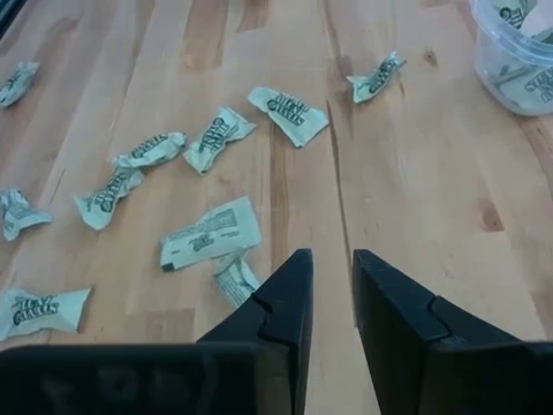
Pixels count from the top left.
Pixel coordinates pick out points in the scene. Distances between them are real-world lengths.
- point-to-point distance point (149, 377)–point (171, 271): 20.2cm
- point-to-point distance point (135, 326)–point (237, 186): 10.4cm
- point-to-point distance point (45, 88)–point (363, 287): 39.4cm
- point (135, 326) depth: 21.5cm
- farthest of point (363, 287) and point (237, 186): point (237, 186)
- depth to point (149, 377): 3.5cm
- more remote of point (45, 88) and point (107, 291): point (45, 88)
